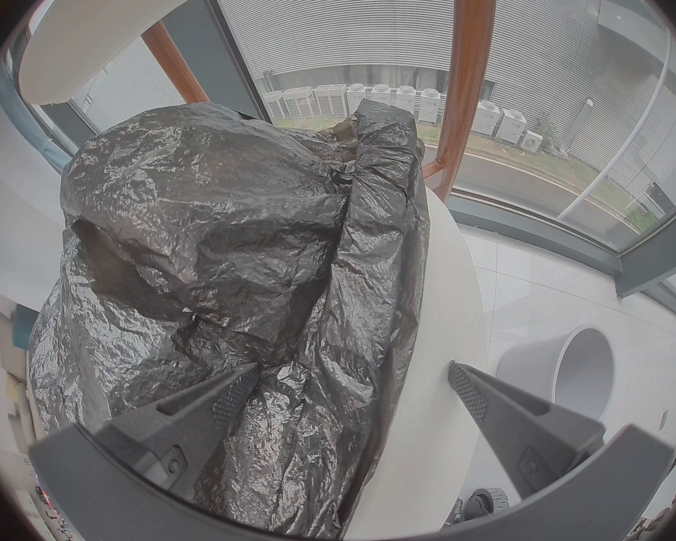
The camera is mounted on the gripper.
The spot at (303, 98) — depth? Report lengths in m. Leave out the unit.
0.46
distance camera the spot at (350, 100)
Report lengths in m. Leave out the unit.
0.43
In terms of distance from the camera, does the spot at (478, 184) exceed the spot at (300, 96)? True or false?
True.
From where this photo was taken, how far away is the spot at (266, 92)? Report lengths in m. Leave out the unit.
0.45
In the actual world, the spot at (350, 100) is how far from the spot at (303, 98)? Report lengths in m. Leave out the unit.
0.13
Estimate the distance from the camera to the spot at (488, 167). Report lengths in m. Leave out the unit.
0.47
